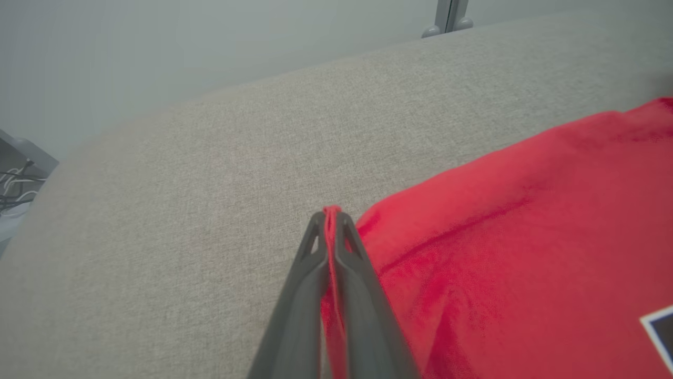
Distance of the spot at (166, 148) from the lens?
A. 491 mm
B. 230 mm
B. 230 mm
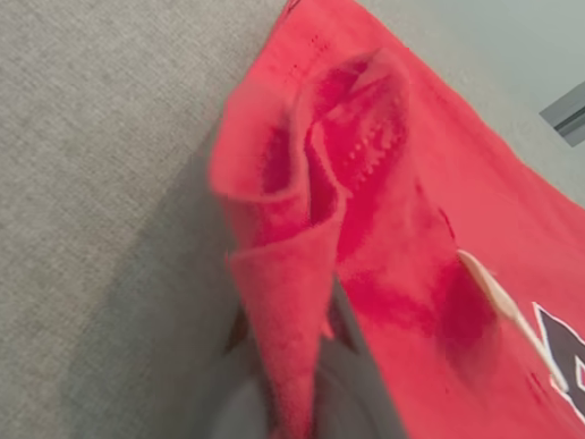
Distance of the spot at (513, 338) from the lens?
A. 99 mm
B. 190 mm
B. 190 mm
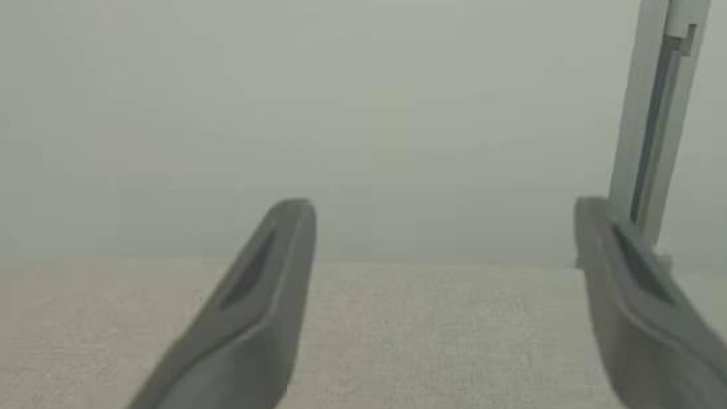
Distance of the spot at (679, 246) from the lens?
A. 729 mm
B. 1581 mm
A. 729 mm
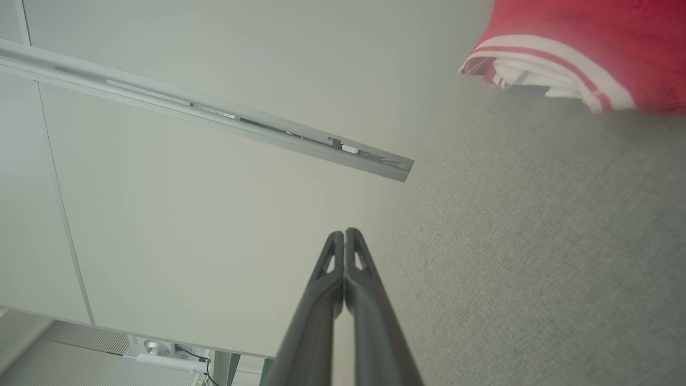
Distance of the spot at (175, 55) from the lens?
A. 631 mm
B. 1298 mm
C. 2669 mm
A. 631 mm
